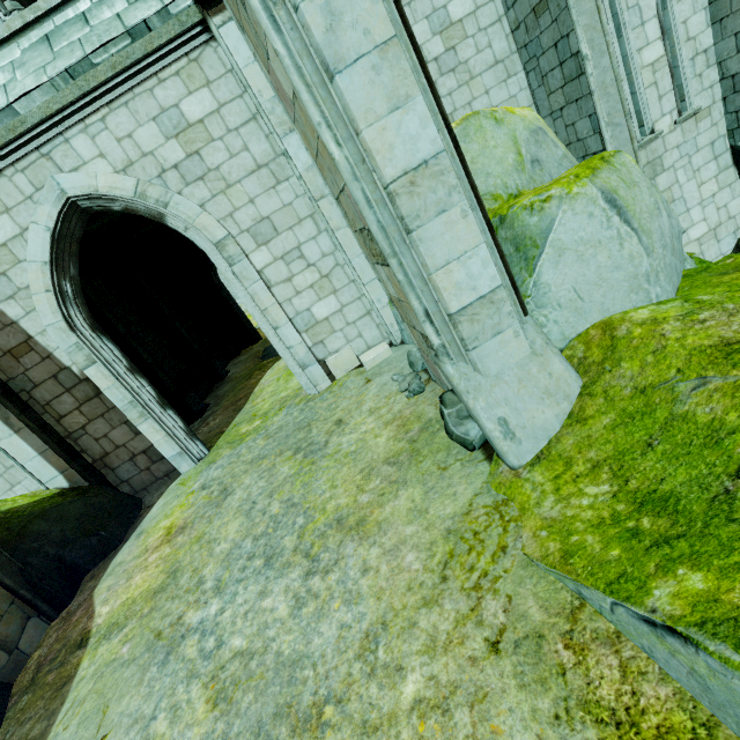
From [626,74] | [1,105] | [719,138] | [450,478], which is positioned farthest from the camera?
[719,138]

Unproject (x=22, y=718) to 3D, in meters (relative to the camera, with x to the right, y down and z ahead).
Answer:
(-3.49, 3.51, 3.72)

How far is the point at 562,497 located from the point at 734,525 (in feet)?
3.32

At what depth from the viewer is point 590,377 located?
304cm

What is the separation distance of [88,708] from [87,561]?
121 inches

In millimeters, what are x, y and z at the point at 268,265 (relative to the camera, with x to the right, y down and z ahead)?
(-1797, -1858, 6570)

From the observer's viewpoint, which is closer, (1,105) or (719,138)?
(1,105)

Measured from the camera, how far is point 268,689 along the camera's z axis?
2.60 metres

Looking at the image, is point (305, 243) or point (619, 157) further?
point (305, 243)

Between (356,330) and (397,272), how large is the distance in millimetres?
4261

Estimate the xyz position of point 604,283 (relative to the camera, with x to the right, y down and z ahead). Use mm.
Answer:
(2214, -814, 3498)

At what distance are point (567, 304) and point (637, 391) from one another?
3.87 ft

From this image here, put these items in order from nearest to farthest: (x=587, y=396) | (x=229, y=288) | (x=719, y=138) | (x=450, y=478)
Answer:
(x=587, y=396) → (x=450, y=478) → (x=719, y=138) → (x=229, y=288)

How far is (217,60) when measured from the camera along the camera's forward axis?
5.59 meters

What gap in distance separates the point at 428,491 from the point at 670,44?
9.81 m

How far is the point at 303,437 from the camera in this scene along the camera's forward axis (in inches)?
233

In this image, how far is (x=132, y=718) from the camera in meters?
3.00

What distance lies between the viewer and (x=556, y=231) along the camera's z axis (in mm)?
3412

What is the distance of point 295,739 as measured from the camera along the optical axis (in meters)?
2.24

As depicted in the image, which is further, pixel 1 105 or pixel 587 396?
pixel 1 105

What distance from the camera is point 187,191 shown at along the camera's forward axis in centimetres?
602

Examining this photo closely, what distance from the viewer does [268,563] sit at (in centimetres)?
372

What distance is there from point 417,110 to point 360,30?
56 cm
